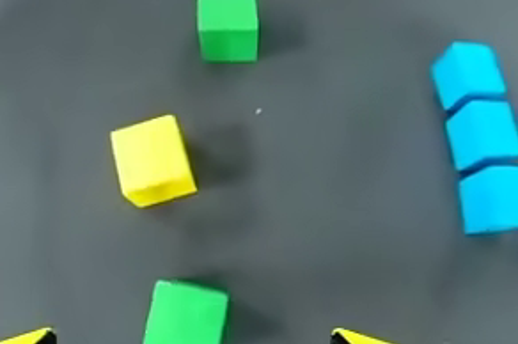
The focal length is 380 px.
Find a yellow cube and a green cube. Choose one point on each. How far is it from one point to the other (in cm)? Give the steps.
Yellow cube: pixel (149, 153), depth ~ 15.8 cm
Green cube: pixel (188, 312), depth ~ 14.3 cm
Offset in the image plane ~ 6.7 cm
Depth offset = 15.8 - 14.3 = 1.5 cm
Straight-line distance = sqrt(offset in the image plane**2 + depth offset**2) = sqrt(6.7**2 + 1.5**2) = 6.9 cm
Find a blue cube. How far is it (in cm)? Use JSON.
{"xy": [497, 199], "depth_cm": 13.9}
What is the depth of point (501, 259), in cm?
15.9
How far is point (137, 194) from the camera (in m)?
0.161
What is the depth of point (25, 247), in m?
0.189
